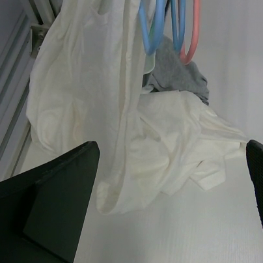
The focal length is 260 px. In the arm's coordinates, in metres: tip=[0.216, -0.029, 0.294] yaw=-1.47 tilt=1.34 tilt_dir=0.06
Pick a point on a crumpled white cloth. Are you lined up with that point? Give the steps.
Crumpled white cloth: at (185, 139)
Spot straight below the gripper: (144, 203)
Offset right in the picture ≈ 0.060 m
Offset up in the picture ≈ 0.099 m
Picture right, in the arm's axes = (cos(yaw), sin(yaw)) = (cos(-1.47), sin(-1.47)) = (0.101, -0.995)
Picture up, in the arm's axes = (-sin(yaw), cos(yaw)) = (0.995, 0.101)
Move = offset right × picture right + offset up × picture up = 0.060 × (0.101, -0.995) + 0.099 × (0.995, 0.101) = (0.105, -0.050) m
Goal = tip + move = (0.216, -0.029) + (0.105, -0.050) = (0.321, -0.079) m
Length of the move = √(0.105² + (-0.050)²) = 0.116 m
Lined up (within 0.02 m)? 0.116 ≥ 0.02, so no
